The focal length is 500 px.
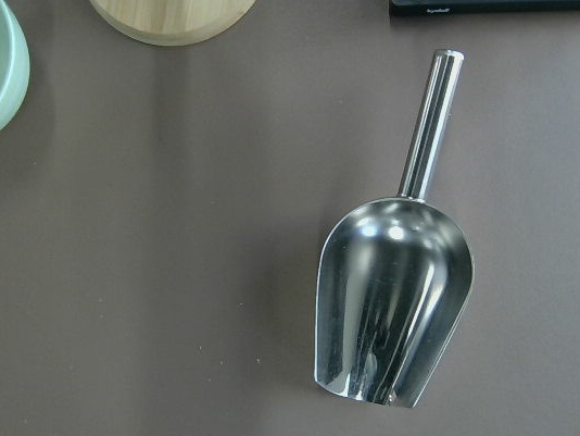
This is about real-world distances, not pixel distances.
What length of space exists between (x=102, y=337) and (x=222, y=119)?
0.184 meters

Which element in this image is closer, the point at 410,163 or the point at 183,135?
the point at 410,163

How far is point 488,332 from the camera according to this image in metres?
0.352

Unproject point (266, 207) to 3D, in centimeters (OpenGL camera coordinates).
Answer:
(-1.7, 0.8, -36.7)

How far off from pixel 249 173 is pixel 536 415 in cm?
26.5

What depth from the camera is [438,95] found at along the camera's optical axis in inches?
12.13

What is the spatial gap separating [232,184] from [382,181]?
0.109 metres

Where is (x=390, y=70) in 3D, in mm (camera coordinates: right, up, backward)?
(73, 107, -366)

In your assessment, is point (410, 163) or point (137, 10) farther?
point (137, 10)

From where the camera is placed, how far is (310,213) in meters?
0.365

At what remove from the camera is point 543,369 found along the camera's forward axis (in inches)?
13.73

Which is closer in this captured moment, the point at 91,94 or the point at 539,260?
the point at 539,260

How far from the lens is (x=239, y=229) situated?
368 millimetres

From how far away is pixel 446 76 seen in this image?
1.006 feet

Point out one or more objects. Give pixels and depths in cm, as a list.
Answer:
- steel scoop [396,296]: 34.3 cm

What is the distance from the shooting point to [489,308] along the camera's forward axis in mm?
353

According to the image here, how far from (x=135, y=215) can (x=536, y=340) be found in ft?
0.988

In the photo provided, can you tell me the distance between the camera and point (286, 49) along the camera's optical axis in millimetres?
372
